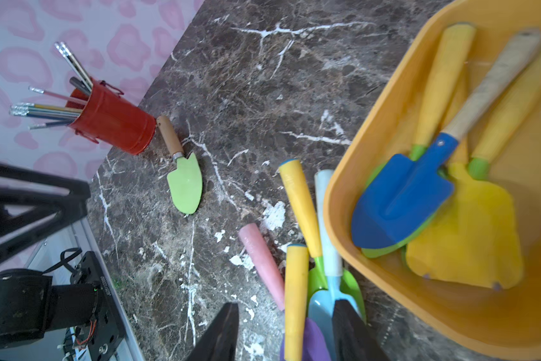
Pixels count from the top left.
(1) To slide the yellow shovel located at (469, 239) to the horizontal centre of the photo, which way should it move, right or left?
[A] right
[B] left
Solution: [B] left
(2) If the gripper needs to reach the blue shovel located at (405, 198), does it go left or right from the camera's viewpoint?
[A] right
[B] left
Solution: [A] right
